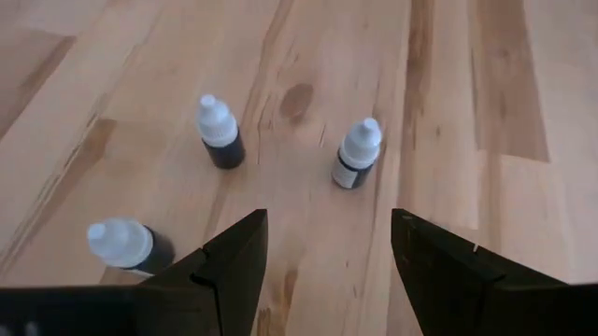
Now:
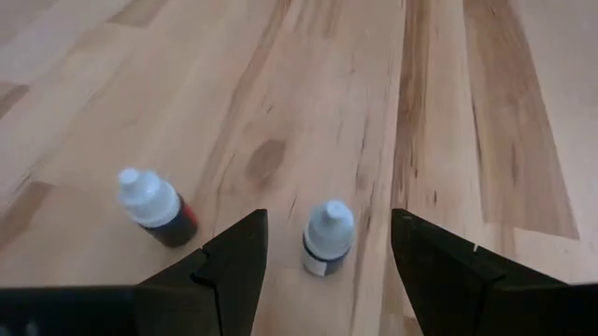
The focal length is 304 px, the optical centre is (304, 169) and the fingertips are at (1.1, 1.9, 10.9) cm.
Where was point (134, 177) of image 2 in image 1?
[211, 102]
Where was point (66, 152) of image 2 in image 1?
[122, 94]
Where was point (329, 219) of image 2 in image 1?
[365, 130]
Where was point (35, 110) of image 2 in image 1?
[86, 59]
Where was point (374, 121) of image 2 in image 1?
[386, 69]
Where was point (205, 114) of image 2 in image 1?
[239, 62]
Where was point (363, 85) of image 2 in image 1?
[376, 38]
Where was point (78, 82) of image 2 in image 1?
[118, 34]
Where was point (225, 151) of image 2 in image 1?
[262, 93]
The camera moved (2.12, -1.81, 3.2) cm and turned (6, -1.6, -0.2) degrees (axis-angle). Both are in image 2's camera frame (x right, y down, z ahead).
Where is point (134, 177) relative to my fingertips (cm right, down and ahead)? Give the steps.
Match in image 1: (211, 102)
Lens distortion: small
Without the rotation = (211, 102) rotated by (-6, 1.6, 0.2) degrees = (222, 135)
Disparity in x = 222 - 134 = 88 px
Pixels from centre = 222 - 304 = -82 px
Depth = (focal length × move right - pixels from centre × move ahead) / disparity = (304 × 2.12 - (-82) × 3.2) / 88 = (644.48 - (-262.4)) / 88 = 906.88 / 88 = 10.3 cm
Right of the camera = (x - centre x) × depth / focal length = (134 - 304) × 10.3 / 304 = -5.8 cm
Down from the camera = (y - centre y) × depth / focal length = (177 - 169) × 10.3 / 304 = 0.3 cm
From the fingertips = (right, down, depth) - fingertips = (-5.8, 0.3, 10.3) - (1.1, 1.9, 10.9) = (-6.9, -1.6, -0.6) cm
Would closing now pinch that exact spot? no
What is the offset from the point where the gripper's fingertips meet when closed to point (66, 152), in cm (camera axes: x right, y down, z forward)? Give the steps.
Match in image 1: (122, 94)
Lens distortion: small
Without the rotation = (122, 94) rotated by (-6, 1.6, 0.2) degrees = (137, 127)
Disparity in x = 137 - 66 = 71 px
Pixels from centre = 137 - 304 = -167 px
Depth = (focal length × move right - pixels from centre × move ahead) / disparity = (304 × 2.12 - (-167) × 3.2) / 71 = (644.48 - (-534.4)) / 71 = 1178.88 / 71 = 16.6 cm
Right of the camera ≈ -13.2 cm
Down from the camera ≈ -1.0 cm
From the fingertips = (right, down, depth) - fingertips = (-13.2, -1.0, 16.6) - (1.1, 1.9, 10.9) = (-14.3, -2.9, 5.7) cm
Would closing now pinch that exact spot? no
